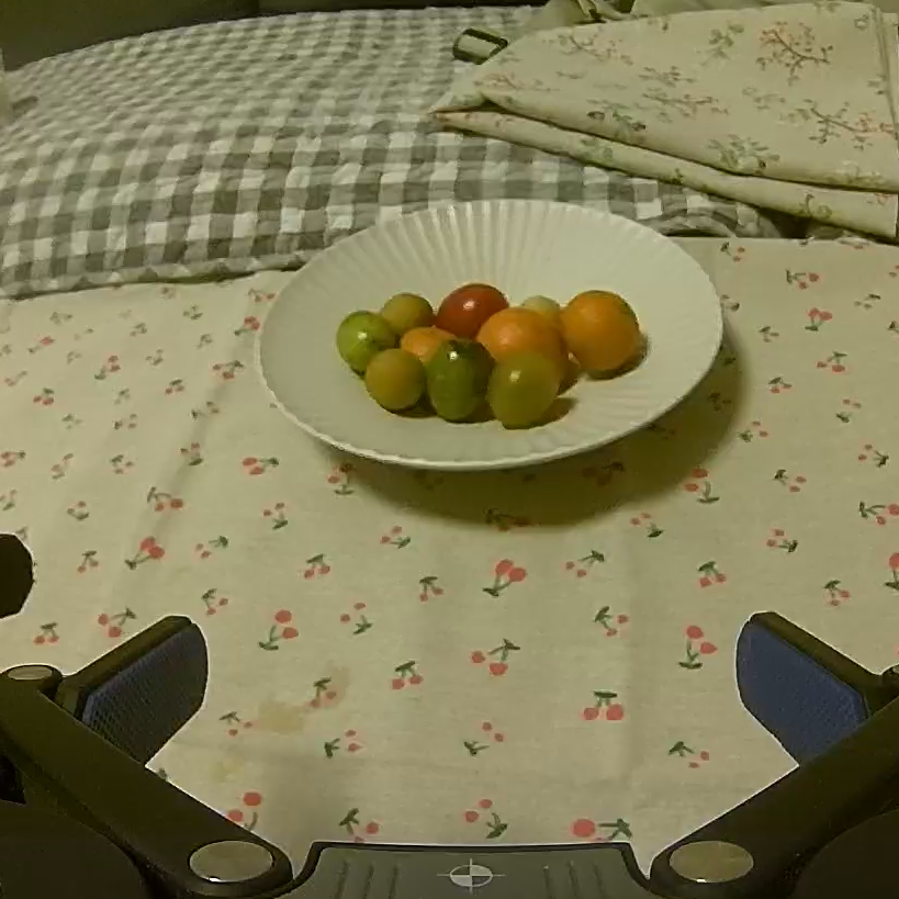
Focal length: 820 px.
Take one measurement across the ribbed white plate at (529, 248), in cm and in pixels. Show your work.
Physical span ≈ 21.2 cm
Edges: (260, 334), (720, 334)
Span in the image = 720 − 260 = 460 px
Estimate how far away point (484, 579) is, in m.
0.31
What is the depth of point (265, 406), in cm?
39.8
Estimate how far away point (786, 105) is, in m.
0.51
